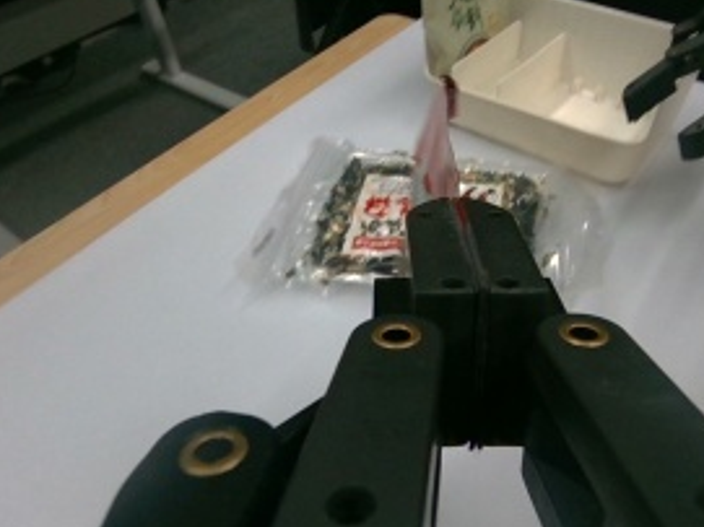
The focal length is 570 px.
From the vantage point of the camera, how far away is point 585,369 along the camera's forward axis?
0.067 metres

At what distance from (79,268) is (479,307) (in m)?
0.458

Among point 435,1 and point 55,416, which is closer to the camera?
point 55,416

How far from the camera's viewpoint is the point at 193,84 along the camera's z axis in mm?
1945

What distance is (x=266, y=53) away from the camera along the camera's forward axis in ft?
6.978

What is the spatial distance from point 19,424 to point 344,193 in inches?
11.12

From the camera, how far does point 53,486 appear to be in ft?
1.154

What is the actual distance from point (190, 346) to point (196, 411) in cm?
5.4

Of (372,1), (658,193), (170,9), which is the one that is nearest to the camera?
(658,193)

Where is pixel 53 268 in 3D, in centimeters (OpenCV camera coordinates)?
(-24.2, 0.5, 49.2)

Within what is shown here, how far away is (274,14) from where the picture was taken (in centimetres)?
235.6

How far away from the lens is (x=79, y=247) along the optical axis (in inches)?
19.88

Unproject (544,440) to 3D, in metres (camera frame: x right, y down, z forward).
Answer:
(0.028, 0.026, 0.079)

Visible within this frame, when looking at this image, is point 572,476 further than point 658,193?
No

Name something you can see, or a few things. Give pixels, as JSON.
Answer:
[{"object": "packet", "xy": [435, 144]}]

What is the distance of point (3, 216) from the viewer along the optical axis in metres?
1.603

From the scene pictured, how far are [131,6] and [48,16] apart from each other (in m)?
0.254

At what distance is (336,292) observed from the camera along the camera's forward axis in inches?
16.98
